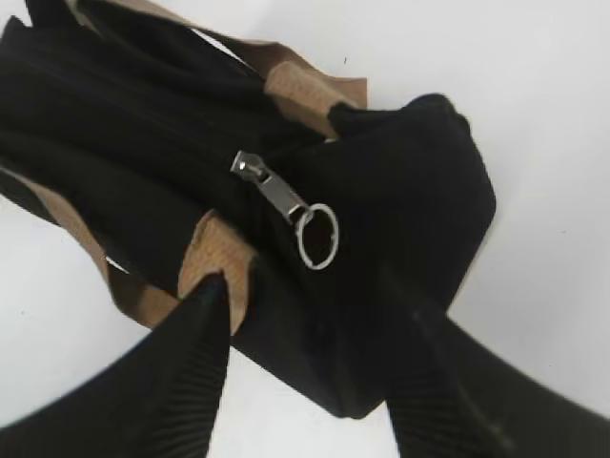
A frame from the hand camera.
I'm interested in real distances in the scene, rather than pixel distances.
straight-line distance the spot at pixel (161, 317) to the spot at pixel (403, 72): 23 centimetres
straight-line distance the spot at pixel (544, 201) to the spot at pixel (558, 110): 6 centimetres
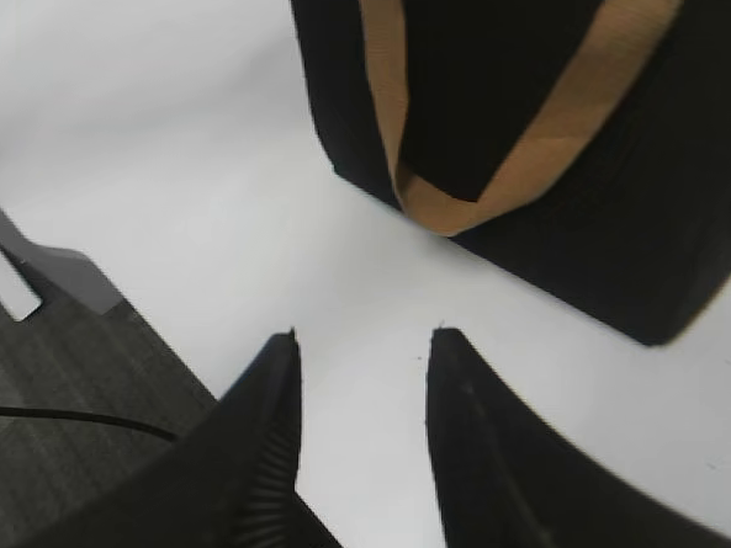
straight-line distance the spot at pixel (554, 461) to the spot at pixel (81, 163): 50 centimetres
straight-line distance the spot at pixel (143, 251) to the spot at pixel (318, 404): 18 centimetres
